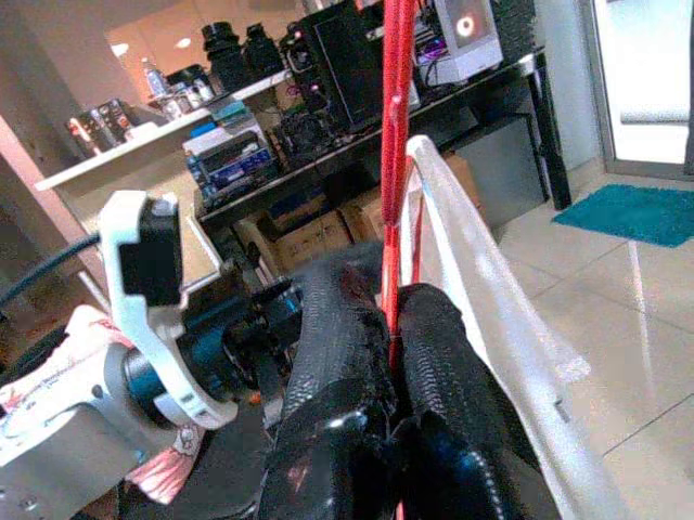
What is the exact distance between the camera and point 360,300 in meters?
0.078

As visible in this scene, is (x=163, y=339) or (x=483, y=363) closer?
(x=483, y=363)

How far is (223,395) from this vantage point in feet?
0.702

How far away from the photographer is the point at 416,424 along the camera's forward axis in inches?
2.44

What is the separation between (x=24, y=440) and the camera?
7.67 inches

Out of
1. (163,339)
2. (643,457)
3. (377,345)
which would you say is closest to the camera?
(377,345)

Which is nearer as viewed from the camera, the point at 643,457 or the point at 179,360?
the point at 179,360

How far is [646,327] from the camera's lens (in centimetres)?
109.1

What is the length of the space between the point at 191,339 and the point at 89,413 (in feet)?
0.188

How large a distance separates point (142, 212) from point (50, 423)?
109 millimetres

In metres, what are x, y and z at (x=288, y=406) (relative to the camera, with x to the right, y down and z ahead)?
(-0.008, 0.022, 0.063)

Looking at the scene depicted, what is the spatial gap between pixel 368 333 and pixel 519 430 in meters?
0.026

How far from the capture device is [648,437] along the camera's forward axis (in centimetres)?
92.2

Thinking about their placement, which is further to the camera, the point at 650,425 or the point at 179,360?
the point at 650,425

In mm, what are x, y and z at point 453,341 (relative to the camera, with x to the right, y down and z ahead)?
(18, 14, 71)

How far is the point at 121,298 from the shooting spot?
6.98 inches

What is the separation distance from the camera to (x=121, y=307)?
179mm

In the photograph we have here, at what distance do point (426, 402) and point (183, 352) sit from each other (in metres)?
0.165

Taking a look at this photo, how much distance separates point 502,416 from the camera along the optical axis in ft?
0.202

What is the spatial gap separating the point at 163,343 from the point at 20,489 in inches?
3.65

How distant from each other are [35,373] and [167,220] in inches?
37.26

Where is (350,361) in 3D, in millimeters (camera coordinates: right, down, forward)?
(1, 16, 64)

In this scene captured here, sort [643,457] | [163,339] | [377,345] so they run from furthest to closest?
[643,457]
[163,339]
[377,345]
